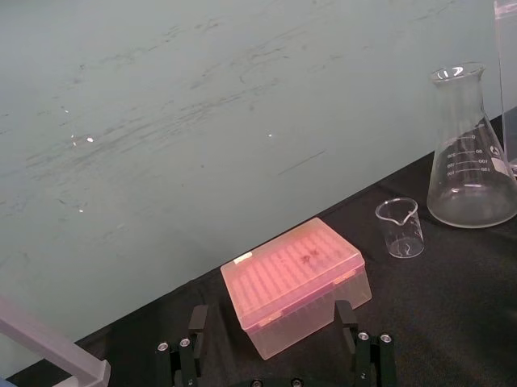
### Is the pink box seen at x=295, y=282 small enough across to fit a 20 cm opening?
Yes

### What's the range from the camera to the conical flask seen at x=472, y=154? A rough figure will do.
About 29 cm

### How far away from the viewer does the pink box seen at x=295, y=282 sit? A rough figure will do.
About 27 cm

